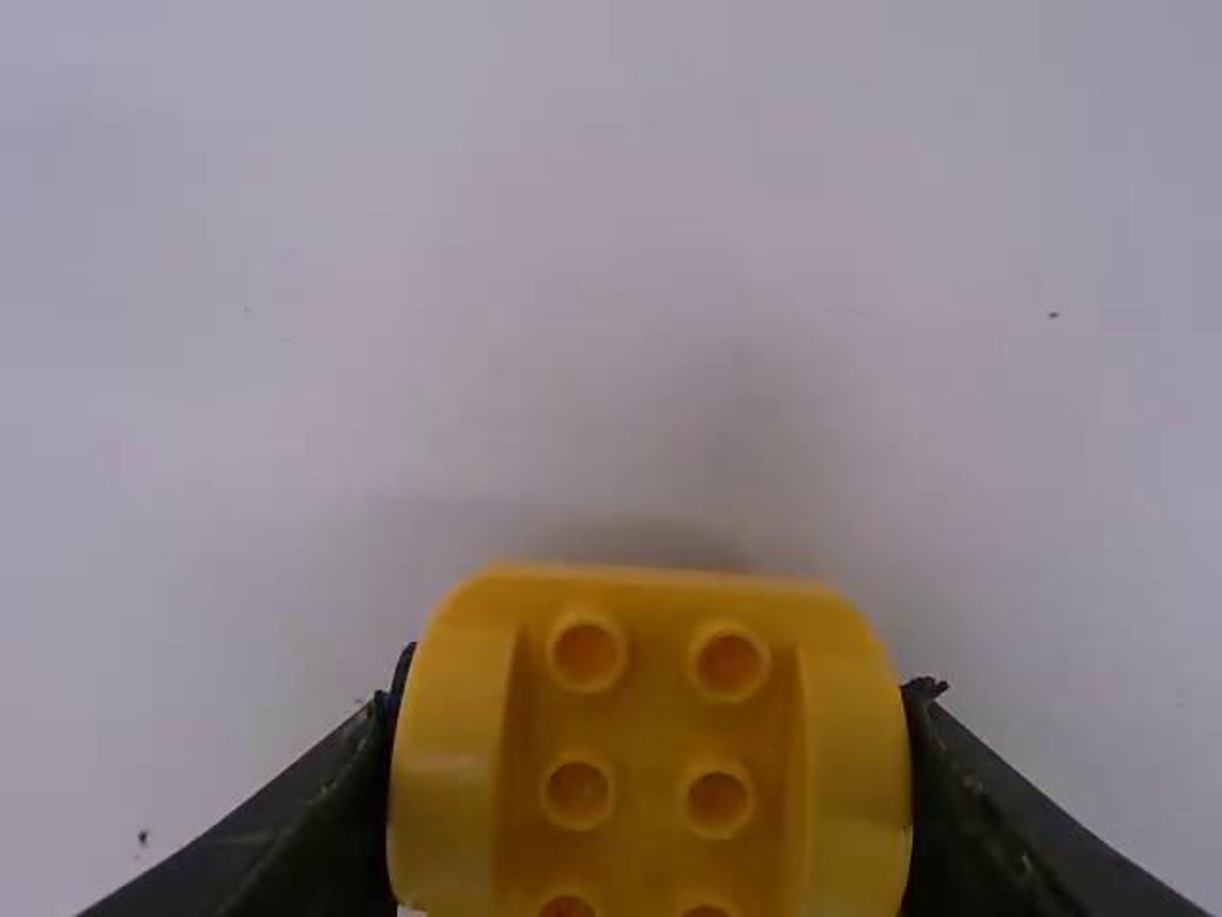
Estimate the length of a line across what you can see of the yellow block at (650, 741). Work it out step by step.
Real size: about 5.3 cm
Edges: (396, 741), (905, 741)
Size in pixels = 905 - 396 = 509 px
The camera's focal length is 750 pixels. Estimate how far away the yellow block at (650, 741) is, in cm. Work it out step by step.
Distance = focal length * real size / size in pixels = 750 * 5.3 / 509 = 7.8 cm
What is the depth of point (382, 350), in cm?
12.0
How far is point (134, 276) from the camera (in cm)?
12.6
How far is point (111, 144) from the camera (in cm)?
12.5
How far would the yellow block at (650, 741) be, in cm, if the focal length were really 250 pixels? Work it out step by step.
Distance = focal length * real size / size in pixels = 250 * 5.3 / 509 = 2.6 cm
